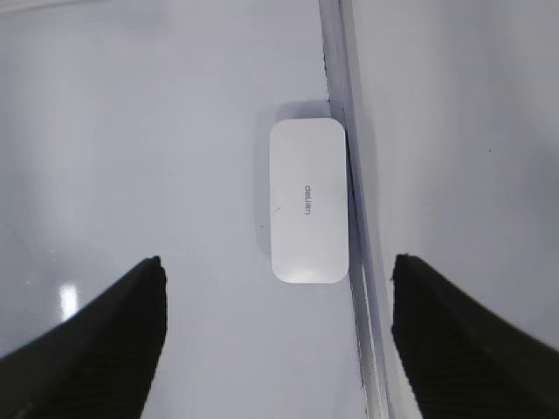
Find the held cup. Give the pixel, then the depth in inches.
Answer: held cup not found
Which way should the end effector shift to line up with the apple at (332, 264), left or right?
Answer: can't see any apple
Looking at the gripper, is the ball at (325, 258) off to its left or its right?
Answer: not in this picture
